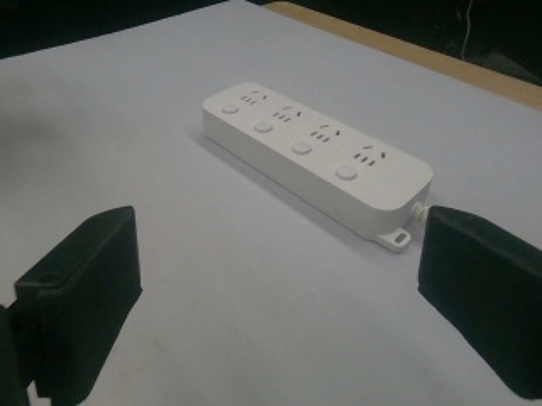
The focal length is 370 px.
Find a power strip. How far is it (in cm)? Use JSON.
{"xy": [356, 178], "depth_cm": 25.4}
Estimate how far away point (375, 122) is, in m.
0.358
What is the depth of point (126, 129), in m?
0.366
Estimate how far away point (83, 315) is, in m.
0.068
